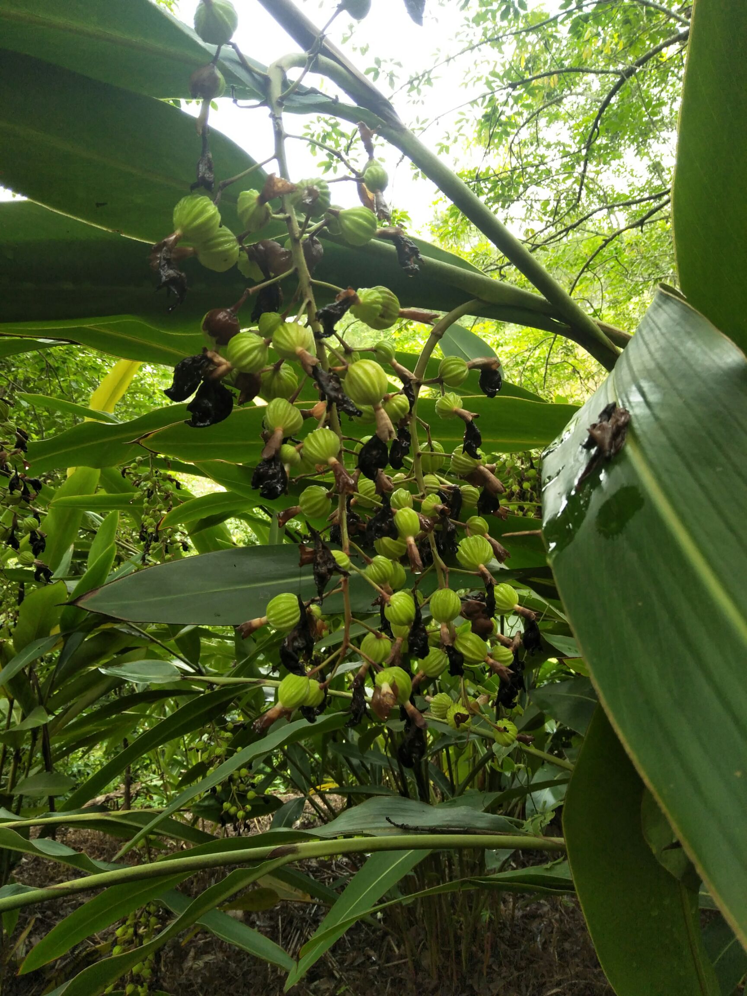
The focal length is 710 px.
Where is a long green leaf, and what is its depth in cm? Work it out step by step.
Pixel: (213, 588)
Edge pixels: (78, 603), (359, 577)
Apparent size = √((359 − 78)² + (603 − 577)²) = 282 px
Physical size ≈ 17.8 cm
Distance from the camera = focal length × physical size / apparent size = 710 × 17.8 / 282 = 44.8 cm
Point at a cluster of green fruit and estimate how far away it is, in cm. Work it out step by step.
Pixel: (156, 509)
Edge pixels: (143, 456), (168, 559)
Apparent size = √((168 − 143)² + (559 − 456)²) = 106 px
Physical size ≈ 11.7 cm
Distance from the camera = focal length × physical size / apparent size = 710 × 11.7 / 106 = 78.4 cm
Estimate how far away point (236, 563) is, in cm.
46.7
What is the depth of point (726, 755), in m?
0.201
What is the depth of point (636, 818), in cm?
30.4
